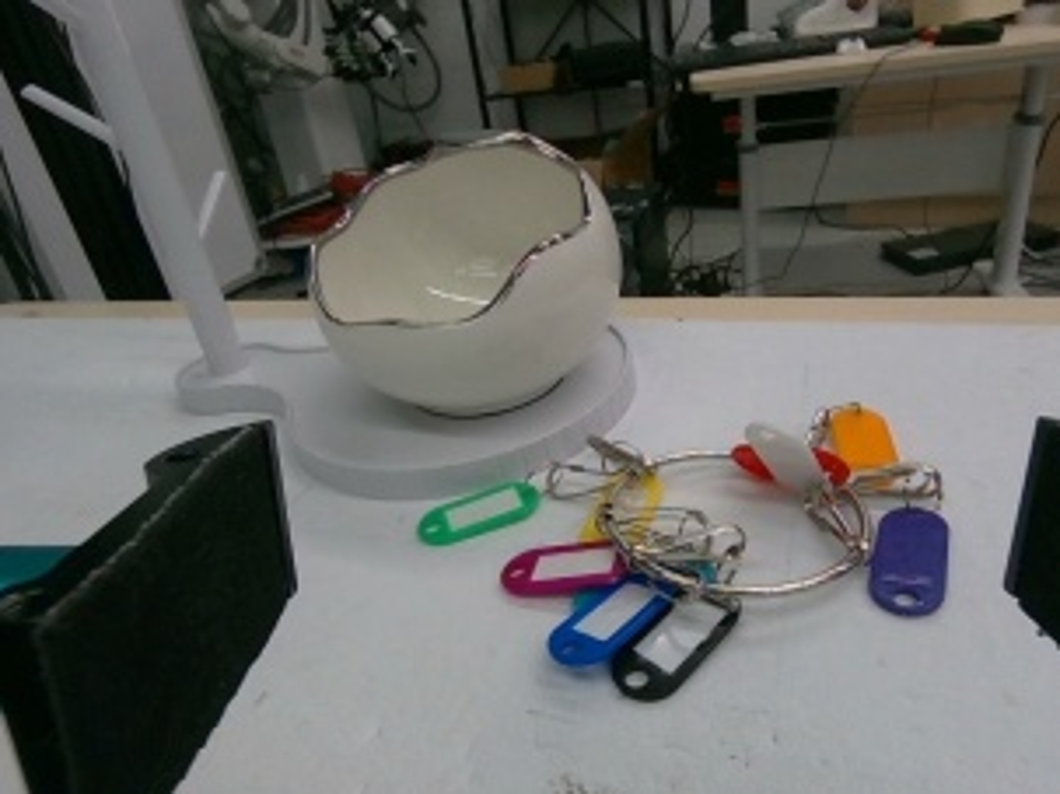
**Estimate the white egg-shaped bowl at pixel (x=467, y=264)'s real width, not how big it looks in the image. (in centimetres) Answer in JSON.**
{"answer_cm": 12.5}

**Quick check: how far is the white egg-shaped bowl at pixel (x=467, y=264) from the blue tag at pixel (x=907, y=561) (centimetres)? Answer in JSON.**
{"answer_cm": 24.3}

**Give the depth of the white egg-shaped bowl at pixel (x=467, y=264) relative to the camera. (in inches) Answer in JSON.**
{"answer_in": 14.9}

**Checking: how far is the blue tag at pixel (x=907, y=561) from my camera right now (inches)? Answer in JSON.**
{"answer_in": 9.2}

